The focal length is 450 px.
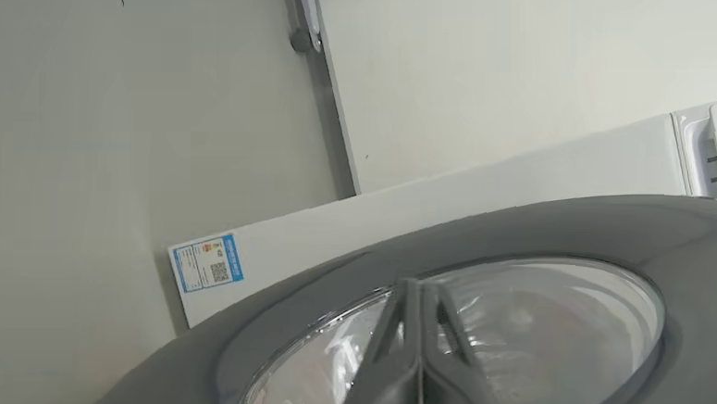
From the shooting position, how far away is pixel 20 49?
552 millimetres

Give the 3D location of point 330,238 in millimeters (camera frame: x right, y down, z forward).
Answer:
(-32, 45, 564)

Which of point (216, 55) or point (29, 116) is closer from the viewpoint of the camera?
point (29, 116)

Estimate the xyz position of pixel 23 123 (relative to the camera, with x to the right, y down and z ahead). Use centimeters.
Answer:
(-35.1, -8.1, 53.5)

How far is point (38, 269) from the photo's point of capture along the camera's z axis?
20.02 inches

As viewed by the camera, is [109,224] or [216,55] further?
[216,55]

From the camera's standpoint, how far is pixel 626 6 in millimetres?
877

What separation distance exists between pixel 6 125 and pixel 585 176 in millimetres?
594

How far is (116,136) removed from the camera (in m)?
0.642

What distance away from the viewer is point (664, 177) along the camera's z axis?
0.414 metres

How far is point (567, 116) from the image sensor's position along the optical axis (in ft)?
3.023

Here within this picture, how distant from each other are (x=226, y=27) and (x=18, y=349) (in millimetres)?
662

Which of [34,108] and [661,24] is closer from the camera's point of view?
[34,108]

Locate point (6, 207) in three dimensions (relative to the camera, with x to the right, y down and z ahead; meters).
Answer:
(-0.346, 0.007, 0.497)

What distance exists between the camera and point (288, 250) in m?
0.591

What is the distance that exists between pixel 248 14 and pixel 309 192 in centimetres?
38.2

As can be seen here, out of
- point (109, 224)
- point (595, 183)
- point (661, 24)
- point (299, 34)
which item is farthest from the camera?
point (299, 34)

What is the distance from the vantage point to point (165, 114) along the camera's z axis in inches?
28.69

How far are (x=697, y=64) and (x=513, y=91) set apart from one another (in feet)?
1.182

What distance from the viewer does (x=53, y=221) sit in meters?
0.536

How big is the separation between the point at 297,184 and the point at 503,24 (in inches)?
22.17

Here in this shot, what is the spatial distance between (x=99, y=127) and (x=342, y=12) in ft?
2.251

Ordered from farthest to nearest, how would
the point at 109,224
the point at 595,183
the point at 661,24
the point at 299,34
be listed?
the point at 299,34 → the point at 661,24 → the point at 109,224 → the point at 595,183
